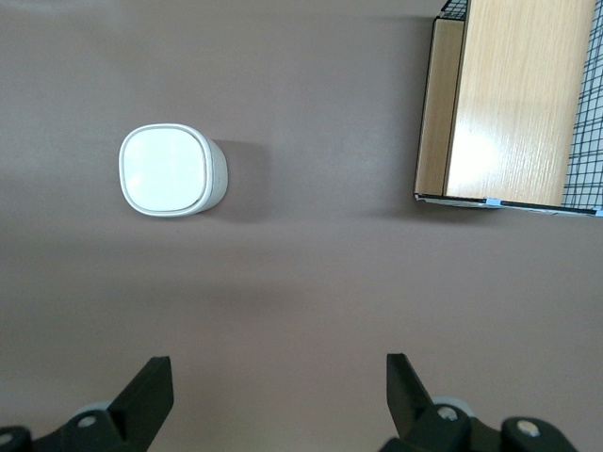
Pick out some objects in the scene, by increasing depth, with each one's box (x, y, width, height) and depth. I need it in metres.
- wooden shelf box: [415, 0, 188, 216]; 0.467 m
- white plastic container: [119, 123, 109, 95]; 0.507 m

